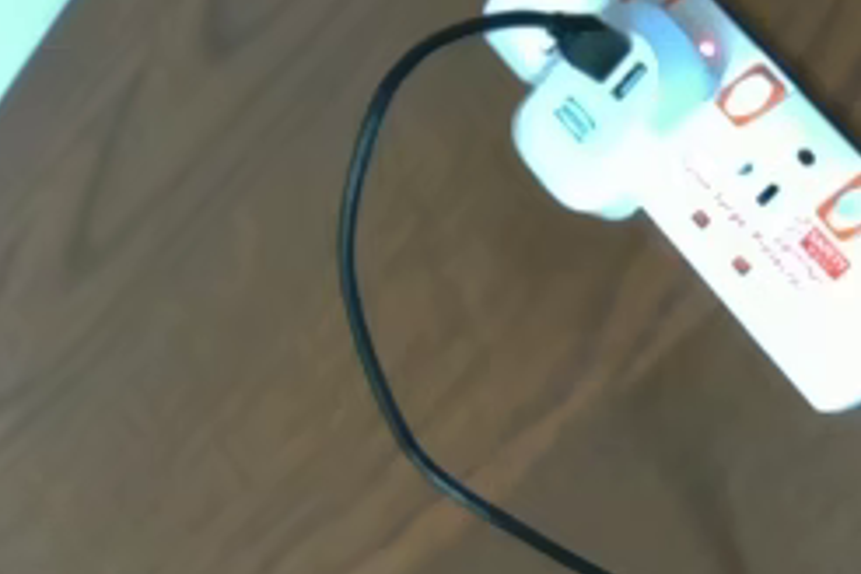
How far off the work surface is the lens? 390 mm
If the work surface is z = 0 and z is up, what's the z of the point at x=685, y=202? 24 mm
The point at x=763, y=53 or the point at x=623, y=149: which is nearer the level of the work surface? the point at x=763, y=53
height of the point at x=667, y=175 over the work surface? 25 mm
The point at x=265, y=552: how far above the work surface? 0 mm
